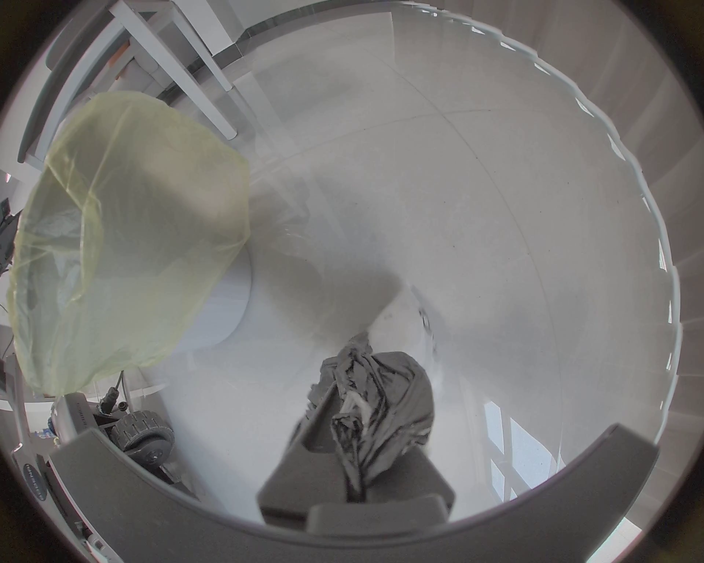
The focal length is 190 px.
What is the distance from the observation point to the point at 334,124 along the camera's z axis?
10.13 inches

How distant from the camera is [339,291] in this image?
0.22 metres

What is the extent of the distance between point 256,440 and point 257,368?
11.2cm

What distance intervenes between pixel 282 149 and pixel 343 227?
19.2 centimetres

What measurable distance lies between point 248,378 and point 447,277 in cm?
28.5

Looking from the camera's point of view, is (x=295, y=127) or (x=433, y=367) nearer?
(x=433, y=367)

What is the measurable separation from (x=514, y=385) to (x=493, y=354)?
5.0 cm

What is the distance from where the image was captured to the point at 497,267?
0.596ft

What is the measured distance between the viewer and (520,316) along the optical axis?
16.8cm

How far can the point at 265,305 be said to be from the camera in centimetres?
23.8

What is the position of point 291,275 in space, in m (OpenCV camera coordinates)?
(-0.075, -0.008, 0.235)

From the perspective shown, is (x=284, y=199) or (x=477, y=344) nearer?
(x=477, y=344)

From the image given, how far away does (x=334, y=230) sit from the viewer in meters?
0.23

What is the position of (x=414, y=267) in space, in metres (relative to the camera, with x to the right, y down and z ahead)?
(0.070, -0.017, 0.203)

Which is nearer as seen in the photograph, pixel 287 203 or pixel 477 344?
pixel 477 344

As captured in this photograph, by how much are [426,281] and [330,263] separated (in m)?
0.11

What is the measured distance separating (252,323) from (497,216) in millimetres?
342

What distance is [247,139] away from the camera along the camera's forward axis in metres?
0.30

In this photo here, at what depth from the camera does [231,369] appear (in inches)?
9.26

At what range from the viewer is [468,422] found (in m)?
0.16

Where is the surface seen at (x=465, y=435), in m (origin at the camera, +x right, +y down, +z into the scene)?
(0.130, 0.174, 0.160)
